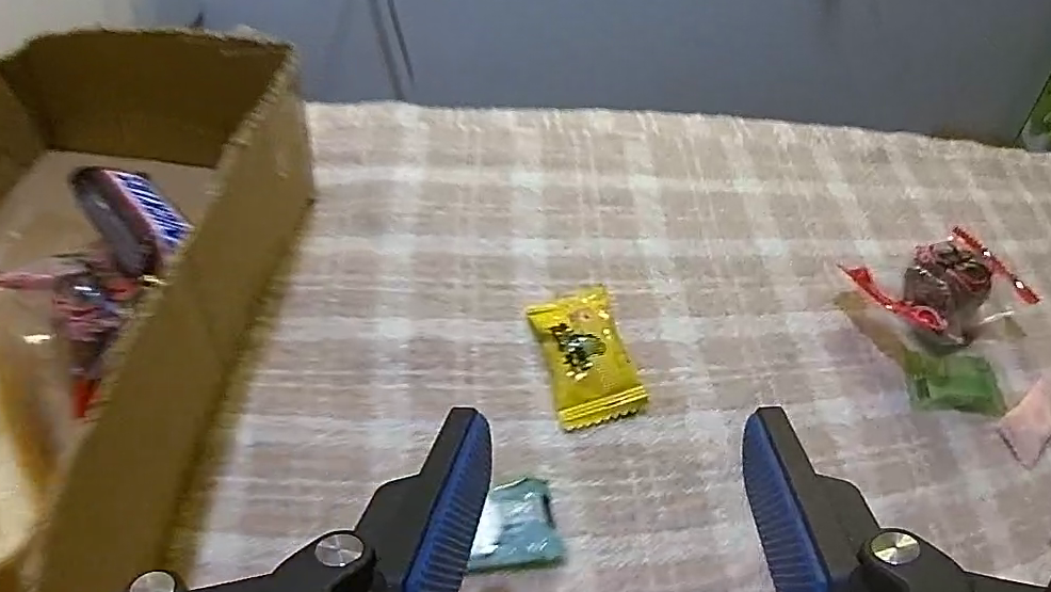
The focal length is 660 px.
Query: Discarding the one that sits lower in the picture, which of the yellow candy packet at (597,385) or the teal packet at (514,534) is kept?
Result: the yellow candy packet
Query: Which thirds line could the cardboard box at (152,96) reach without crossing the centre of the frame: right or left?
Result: left
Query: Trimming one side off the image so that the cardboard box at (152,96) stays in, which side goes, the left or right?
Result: right
